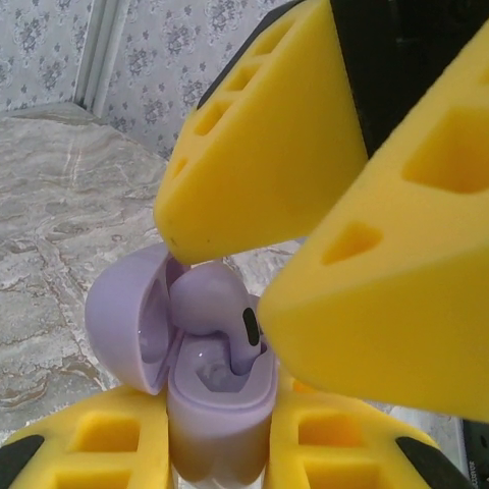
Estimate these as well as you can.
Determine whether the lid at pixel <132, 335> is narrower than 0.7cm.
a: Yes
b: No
b
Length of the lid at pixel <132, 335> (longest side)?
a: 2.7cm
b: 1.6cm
a
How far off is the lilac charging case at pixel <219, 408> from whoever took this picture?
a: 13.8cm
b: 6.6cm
b
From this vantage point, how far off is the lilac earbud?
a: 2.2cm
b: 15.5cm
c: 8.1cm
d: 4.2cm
c
